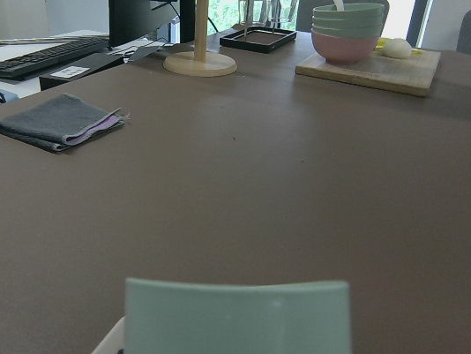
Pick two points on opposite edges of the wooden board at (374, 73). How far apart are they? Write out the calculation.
Physical size ≈ 26.1 cm
Edge pixels: (296, 73), (434, 73)
Apparent size = 434 - 296 = 138 px
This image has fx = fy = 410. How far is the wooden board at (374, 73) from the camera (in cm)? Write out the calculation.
Distance from the camera = focal length × physical size / apparent size = 410 × 26.1 / 138 = 77.5 cm
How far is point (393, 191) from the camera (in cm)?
43.0
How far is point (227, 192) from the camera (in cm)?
42.0
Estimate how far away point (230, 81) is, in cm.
75.6
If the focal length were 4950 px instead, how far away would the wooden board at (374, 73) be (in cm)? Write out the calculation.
Distance from the camera = focal length × physical size / apparent size = 4950 × 26.1 / 138 = 936.2 cm
